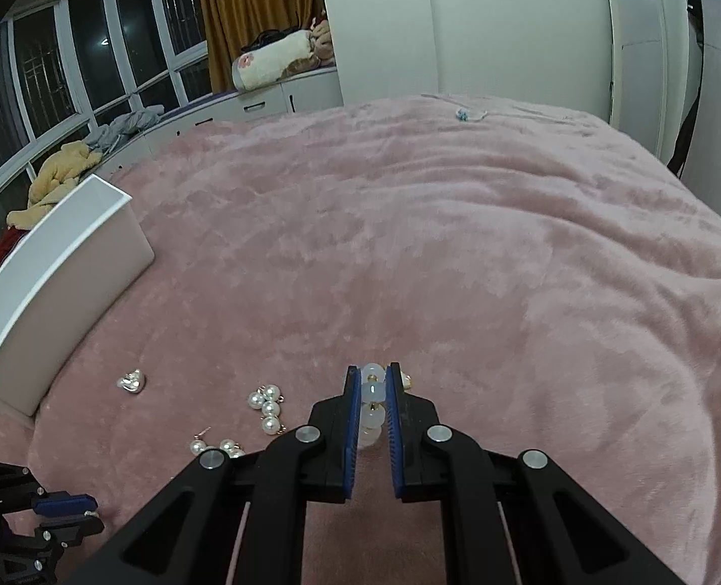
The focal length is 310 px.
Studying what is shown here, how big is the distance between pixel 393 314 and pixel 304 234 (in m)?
0.14

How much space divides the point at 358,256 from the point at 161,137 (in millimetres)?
2049

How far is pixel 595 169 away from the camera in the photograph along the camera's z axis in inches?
11.91

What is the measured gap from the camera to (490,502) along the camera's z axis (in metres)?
0.05

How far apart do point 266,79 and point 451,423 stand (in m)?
1.66

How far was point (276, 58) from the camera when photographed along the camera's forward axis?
1156mm

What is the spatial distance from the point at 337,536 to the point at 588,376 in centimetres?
17.7

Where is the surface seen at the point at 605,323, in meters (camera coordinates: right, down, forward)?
(0.174, 0.022, 0.169)

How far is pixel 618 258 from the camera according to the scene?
202mm

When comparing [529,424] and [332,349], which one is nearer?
[529,424]

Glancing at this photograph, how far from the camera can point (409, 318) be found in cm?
21.7

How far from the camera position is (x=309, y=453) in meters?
0.07

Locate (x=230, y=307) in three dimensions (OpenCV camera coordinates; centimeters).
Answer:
(-11.2, 1.3, 25.0)

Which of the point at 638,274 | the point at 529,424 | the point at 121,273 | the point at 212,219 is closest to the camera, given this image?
the point at 529,424

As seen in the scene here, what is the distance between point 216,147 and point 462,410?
696 mm

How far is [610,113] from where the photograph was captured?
88.4cm

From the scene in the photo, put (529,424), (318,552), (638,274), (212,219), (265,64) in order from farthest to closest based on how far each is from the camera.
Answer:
1. (265,64)
2. (212,219)
3. (638,274)
4. (529,424)
5. (318,552)

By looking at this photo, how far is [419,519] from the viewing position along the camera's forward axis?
0.13m

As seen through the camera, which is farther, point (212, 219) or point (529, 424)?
point (212, 219)

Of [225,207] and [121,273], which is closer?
[121,273]

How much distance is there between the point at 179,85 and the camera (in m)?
1.75

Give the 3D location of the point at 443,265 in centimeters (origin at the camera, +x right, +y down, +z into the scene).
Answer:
(6.7, -2.2, 24.4)

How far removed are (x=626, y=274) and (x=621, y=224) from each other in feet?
0.26
